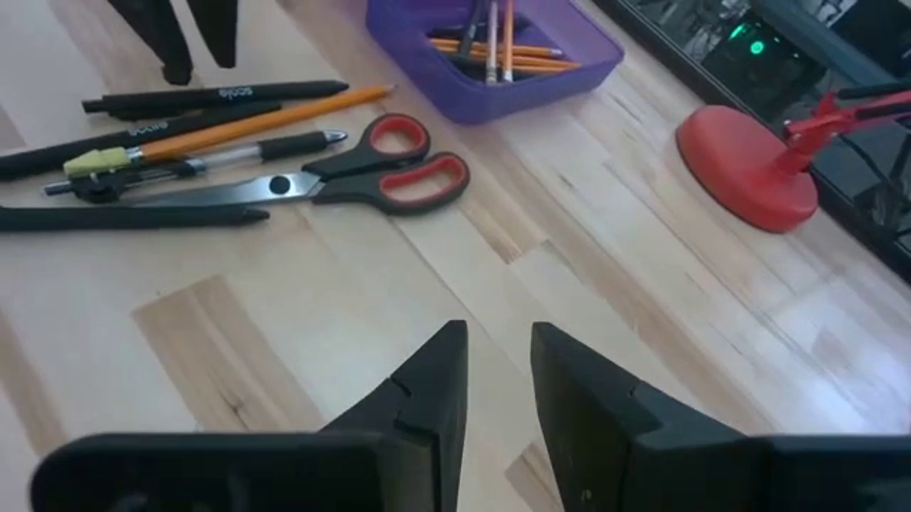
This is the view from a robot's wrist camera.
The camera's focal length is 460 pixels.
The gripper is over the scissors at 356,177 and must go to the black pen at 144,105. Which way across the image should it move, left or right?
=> left
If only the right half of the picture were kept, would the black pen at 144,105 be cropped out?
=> yes
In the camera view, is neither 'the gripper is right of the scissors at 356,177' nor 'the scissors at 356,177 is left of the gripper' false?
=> yes
